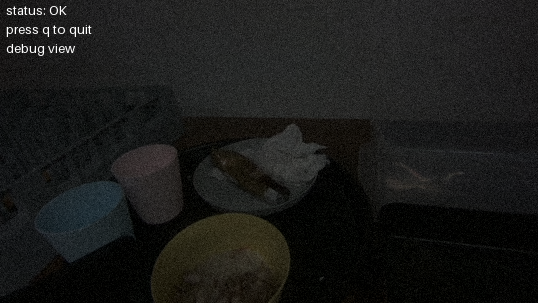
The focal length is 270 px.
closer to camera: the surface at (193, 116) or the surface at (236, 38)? surface at (236, 38)
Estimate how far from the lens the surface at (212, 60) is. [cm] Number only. 61.0
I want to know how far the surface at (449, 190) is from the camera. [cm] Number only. 28.6
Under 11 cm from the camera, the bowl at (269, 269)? no
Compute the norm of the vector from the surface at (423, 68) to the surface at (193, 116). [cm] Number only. 52.3
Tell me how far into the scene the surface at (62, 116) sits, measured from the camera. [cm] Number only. 63.0
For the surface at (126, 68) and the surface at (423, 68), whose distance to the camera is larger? surface at (126, 68)
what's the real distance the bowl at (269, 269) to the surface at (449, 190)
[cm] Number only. 20.6
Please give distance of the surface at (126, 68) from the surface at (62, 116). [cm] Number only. 18.2
